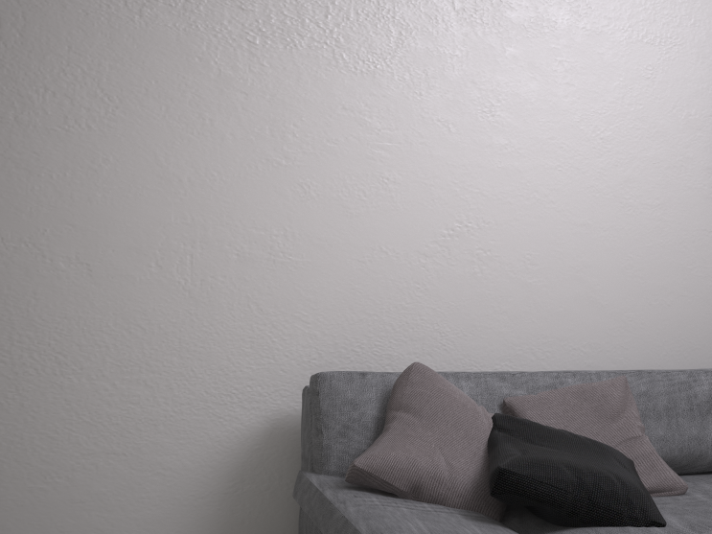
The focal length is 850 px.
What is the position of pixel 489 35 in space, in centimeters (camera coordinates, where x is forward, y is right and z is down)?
(277, 44, -76)

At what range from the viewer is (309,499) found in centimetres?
213

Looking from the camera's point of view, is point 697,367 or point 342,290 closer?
point 342,290

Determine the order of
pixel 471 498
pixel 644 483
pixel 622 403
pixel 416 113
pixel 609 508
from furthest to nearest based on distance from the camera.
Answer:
pixel 416 113, pixel 622 403, pixel 644 483, pixel 471 498, pixel 609 508

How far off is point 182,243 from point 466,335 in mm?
928

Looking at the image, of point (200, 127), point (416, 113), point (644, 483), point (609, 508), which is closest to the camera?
point (609, 508)

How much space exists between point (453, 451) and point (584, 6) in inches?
64.8

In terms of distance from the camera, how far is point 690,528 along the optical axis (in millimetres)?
1820

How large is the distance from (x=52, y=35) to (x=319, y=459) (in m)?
1.39

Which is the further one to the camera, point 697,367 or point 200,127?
point 697,367

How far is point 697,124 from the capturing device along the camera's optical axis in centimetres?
296

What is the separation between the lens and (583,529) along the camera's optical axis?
184 cm

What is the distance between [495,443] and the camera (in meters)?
2.08

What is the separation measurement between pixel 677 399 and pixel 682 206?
30.6 inches

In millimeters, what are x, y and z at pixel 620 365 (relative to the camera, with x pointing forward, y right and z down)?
(2860, 911, 340)

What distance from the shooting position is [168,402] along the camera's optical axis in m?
2.50

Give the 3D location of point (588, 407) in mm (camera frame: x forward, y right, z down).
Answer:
(2351, 657, 398)

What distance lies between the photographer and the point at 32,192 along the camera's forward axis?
2426 millimetres

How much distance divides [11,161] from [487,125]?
142cm

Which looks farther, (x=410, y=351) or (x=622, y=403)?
(x=410, y=351)

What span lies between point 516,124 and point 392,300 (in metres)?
0.72

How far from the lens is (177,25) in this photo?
99.7 inches

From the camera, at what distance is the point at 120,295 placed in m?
2.47
